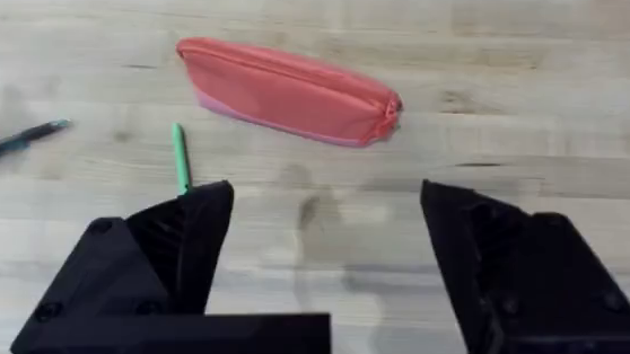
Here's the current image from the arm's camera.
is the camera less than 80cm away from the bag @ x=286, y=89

yes

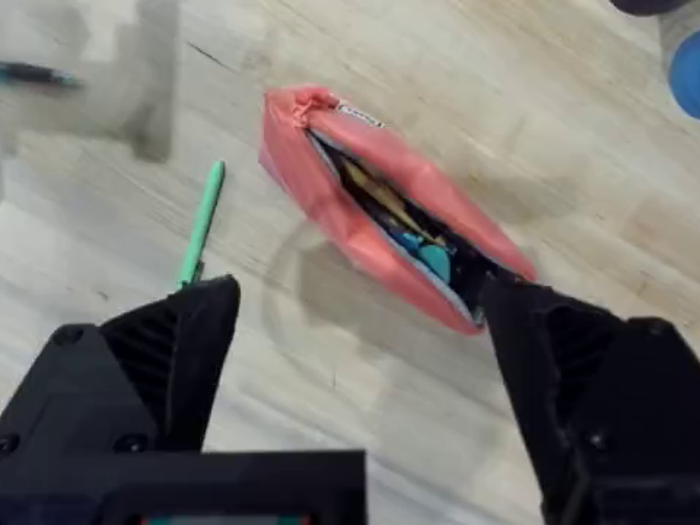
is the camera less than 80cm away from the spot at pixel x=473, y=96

yes

